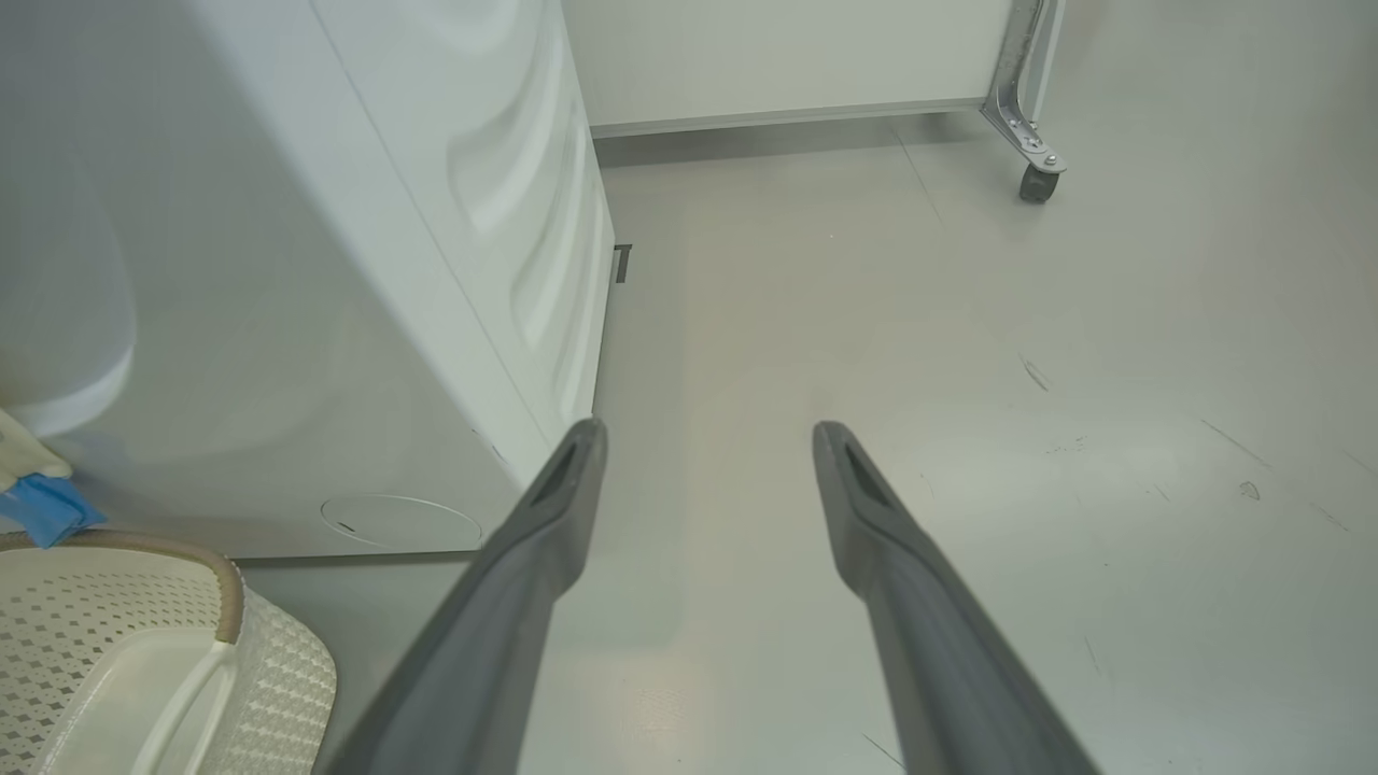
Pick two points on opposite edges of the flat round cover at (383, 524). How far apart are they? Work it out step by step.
Physical size ≈ 11.8 cm
Endpoints: (324, 524), (478, 524)
Size in pixels = 478 - 324 = 154 px
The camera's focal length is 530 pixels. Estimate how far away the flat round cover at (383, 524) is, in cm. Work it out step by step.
Depth = focal length * physical size / size in pixels = 530 * 11.8 / 154 = 40.6 cm
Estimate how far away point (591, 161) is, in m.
0.589
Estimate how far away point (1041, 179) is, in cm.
73.0
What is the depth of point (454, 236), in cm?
27.7
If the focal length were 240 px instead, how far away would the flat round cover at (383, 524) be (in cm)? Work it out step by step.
Depth = focal length * physical size / size in pixels = 240 * 11.8 / 154 = 18.4 cm
